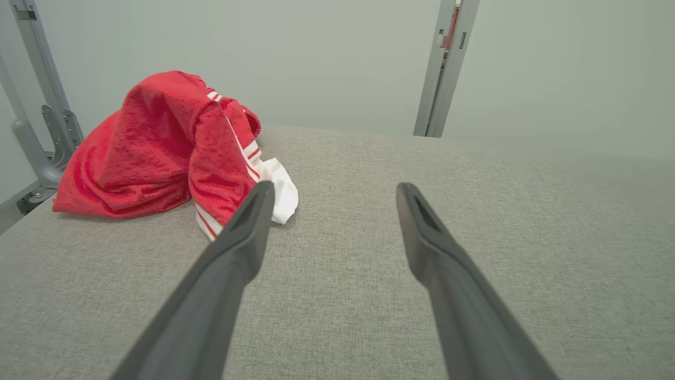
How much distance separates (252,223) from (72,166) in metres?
0.303

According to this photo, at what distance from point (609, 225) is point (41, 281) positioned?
0.514 meters

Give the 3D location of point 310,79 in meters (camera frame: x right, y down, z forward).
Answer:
(-0.064, -0.272, 0.725)

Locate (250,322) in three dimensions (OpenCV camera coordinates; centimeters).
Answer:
(-5.9, 9.0, 20.5)

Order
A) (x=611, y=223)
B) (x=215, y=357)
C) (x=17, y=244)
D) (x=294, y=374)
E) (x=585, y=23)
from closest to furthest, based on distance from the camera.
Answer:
(x=215, y=357)
(x=294, y=374)
(x=17, y=244)
(x=611, y=223)
(x=585, y=23)

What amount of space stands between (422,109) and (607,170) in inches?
16.34

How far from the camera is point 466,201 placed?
324mm

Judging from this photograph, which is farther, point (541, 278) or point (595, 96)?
point (595, 96)

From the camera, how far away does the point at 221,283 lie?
0.069m

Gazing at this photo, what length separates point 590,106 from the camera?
2.405 feet

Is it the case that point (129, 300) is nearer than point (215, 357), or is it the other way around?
point (215, 357)

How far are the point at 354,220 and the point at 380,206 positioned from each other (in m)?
0.036

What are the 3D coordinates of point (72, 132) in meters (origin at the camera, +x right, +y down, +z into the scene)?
(-0.782, -0.169, 0.831)

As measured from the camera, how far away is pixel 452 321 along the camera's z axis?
6.7 cm

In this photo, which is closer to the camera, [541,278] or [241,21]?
[541,278]

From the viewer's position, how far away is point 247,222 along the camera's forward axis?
3.32 inches

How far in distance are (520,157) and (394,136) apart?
0.179m

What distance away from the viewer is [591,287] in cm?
24.4

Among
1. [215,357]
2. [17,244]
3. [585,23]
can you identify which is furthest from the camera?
[585,23]

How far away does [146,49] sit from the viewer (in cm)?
69.7

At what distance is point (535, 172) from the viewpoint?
39.2cm

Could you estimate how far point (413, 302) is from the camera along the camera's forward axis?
22.4cm

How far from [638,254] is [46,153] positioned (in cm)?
125.1
